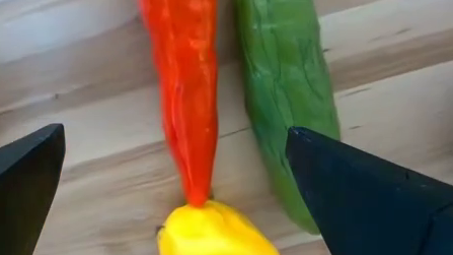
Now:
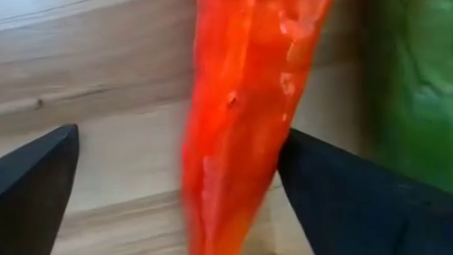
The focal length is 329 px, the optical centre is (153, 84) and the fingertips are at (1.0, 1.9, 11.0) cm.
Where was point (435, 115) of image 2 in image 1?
[261, 87]
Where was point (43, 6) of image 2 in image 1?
[55, 39]
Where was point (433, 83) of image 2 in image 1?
[258, 69]
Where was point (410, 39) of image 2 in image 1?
[247, 45]
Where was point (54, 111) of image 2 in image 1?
[66, 99]
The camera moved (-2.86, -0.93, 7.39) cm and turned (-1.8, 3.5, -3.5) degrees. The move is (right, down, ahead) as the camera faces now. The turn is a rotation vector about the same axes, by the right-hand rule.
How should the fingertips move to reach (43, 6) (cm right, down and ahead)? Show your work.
In image 1: (55, 39)
Lens distortion: small
With the camera's turn undone = (55, 39) rotated by (1.8, -3.5, 3.5) degrees = (35, 21)
Parallax in y = 21 - 6 = 15 px
Pixels from centre = 21 - 84 = -63 px
Depth = (focal length * move down - pixels from centre * move ahead) / parallax = (329 * (-0.93) - (-63) * 7.39) / 15 = (-305.97 - (-465.57)) / 15 = 159.6 / 15 = 10.6 cm
Right of the camera = (x - centre x) * depth / focal length = (43 - 153) * 10.6 / 329 = -3.5 cm
Down from the camera = (y - centre y) * depth / focal length = (6 - 84) * 10.6 / 329 = -2.5 cm
From the fingertips = (right, down, depth) - fingertips = (-3.5, -2.5, 10.6) - (1.0, 1.9, 11.0) = (-4.5, -4.4, -0.4) cm
Would the fingertips close on that exact spot? no
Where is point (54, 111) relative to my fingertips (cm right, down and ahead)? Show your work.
In image 1: (66, 99)
Lens distortion: small
With the camera's turn undone = (66, 99) rotated by (1.8, -3.5, 3.5) degrees = (44, 83)
Parallax in y = 83 - 111 = -28 px
Pixels from centre = 83 - 84 = -1 px
Depth = (focal length * move down - pixels from centre * move ahead) / parallax = (329 * (-0.93) - (-1) * 7.39) / (-28) = (-305.97 - (-7.39)) / (-28) = -298.58 / (-28) = 10.7 cm
Right of the camera = (x - centre x) * depth / focal length = (54 - 153) * 10.7 / 329 = -3.2 cm
Down from the camera = (y - centre y) * depth / focal length = (111 - 84) * 10.7 / 329 = 0.9 cm
From the fingertips = (right, down, depth) - fingertips = (-3.2, 0.9, 10.7) - (1.0, 1.9, 11.0) = (-4.2, -1.0, -0.3) cm
Would the fingertips close on that exact spot? maybe
